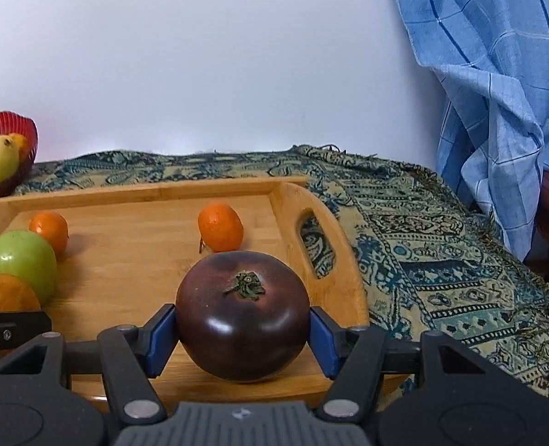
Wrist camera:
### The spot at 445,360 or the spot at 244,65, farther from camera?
spot at 244,65

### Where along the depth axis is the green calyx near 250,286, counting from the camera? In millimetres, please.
130

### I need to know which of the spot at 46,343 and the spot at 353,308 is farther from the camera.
spot at 353,308

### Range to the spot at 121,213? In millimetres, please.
331

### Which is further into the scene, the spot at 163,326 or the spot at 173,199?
spot at 173,199

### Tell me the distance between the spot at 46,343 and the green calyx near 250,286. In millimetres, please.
78

